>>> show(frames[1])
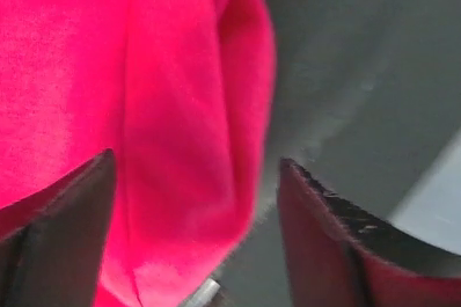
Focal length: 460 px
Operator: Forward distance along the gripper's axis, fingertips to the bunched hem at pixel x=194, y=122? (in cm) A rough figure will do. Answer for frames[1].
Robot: About 1 cm.
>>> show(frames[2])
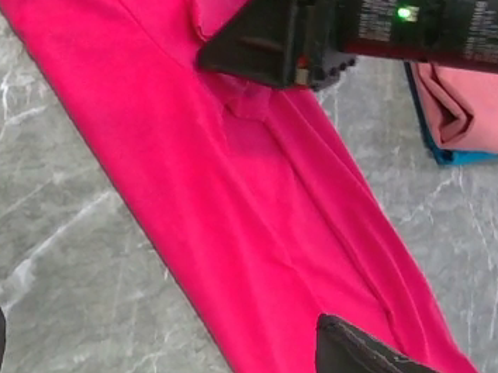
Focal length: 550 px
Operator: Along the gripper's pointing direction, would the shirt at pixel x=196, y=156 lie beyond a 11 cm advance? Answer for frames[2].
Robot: Yes.
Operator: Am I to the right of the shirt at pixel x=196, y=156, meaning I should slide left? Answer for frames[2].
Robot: No.
